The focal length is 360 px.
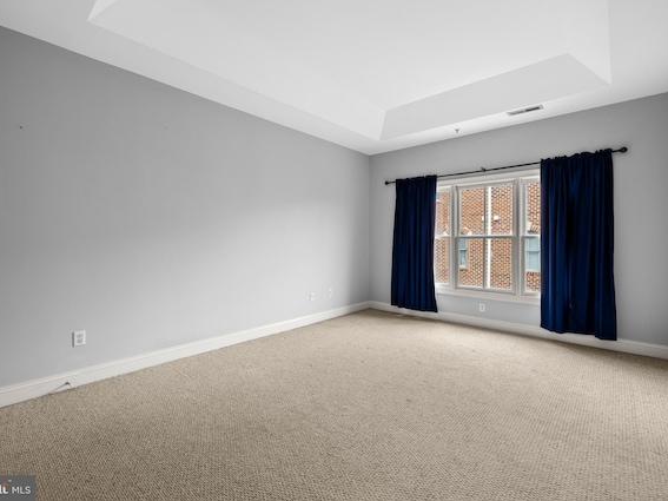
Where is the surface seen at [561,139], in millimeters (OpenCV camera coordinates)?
(2629, -1281, 4144)

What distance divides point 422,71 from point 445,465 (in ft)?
11.5

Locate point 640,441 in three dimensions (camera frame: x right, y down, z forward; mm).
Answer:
(1780, 1110, 2086)

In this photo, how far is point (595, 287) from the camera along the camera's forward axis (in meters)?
3.87

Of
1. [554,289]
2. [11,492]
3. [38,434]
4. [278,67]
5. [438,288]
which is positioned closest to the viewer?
[11,492]

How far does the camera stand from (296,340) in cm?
415

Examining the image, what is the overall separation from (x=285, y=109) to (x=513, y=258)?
336 centimetres

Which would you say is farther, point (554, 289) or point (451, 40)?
point (554, 289)

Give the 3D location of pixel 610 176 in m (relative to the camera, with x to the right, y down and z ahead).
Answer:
(2.93, -0.78, 3.80)

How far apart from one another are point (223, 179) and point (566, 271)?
3956 millimetres

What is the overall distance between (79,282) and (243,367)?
59.8 inches

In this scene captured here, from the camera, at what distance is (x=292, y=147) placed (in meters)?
4.66

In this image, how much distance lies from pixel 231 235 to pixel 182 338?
46.7 inches

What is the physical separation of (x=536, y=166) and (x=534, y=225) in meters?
0.72

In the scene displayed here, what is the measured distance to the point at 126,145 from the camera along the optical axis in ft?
10.2

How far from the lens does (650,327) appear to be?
3.65 m

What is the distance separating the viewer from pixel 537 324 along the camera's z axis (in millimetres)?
4338

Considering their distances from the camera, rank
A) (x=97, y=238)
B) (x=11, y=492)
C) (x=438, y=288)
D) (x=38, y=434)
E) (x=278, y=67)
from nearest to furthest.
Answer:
(x=11, y=492)
(x=38, y=434)
(x=97, y=238)
(x=278, y=67)
(x=438, y=288)

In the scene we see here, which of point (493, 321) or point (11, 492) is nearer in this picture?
point (11, 492)

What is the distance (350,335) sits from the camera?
4361 millimetres

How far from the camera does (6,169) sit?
2492mm

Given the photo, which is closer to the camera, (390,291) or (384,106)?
(384,106)

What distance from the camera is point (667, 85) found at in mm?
3387
